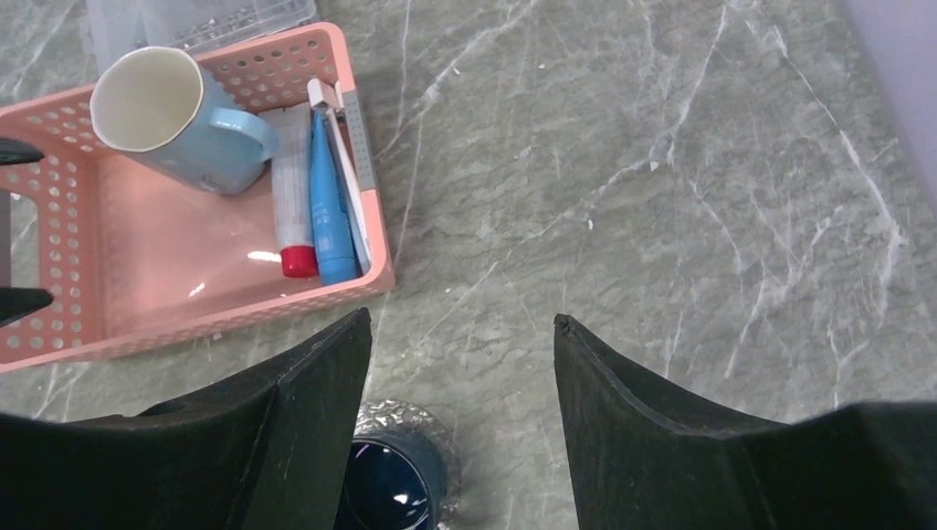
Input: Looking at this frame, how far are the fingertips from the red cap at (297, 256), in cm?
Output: around 27.2 cm
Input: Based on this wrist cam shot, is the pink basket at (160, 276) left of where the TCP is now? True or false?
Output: true
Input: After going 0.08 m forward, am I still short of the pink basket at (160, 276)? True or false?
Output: true
